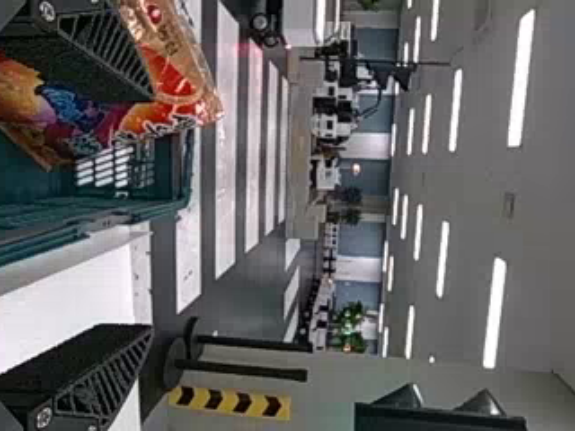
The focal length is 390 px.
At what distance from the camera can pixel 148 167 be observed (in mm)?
488

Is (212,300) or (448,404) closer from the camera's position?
(448,404)

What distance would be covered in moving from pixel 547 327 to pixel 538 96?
6.466 feet

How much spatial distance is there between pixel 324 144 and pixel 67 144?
32.557 feet

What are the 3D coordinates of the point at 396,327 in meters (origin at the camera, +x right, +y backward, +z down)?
(2.937, -10.419, 3.032)

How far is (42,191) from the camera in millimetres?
451

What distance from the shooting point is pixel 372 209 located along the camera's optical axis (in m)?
12.377

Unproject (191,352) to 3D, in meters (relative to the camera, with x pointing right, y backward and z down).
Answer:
(-0.682, -2.795, 0.979)

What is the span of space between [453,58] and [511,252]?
3.900 meters

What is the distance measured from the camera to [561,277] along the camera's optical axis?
2803mm

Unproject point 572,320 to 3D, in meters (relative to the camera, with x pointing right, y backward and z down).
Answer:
(1.993, -2.641, 0.737)

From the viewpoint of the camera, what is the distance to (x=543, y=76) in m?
3.241

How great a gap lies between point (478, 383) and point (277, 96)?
4189 mm

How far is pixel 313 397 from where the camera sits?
2.513 metres

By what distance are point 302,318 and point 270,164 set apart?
5631 mm

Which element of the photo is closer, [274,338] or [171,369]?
[171,369]

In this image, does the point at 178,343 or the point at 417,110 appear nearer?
the point at 178,343

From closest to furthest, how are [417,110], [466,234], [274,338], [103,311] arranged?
[103,311], [466,234], [274,338], [417,110]

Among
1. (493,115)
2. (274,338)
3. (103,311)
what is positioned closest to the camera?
(103,311)

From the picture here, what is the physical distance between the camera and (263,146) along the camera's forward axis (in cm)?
468.2

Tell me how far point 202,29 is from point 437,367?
299.3 cm

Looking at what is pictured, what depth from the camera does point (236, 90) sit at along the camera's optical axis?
3560 mm

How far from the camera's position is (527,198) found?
343.3 centimetres
